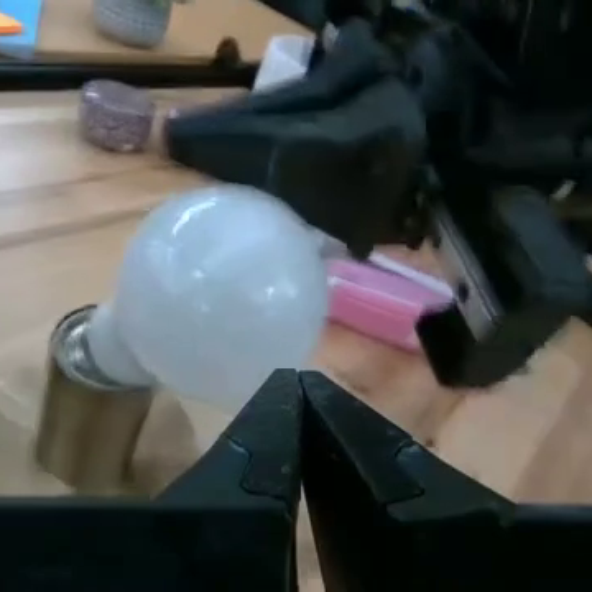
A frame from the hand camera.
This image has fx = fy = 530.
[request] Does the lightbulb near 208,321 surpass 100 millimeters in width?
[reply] no
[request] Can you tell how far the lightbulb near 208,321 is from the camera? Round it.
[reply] 14 centimeters.
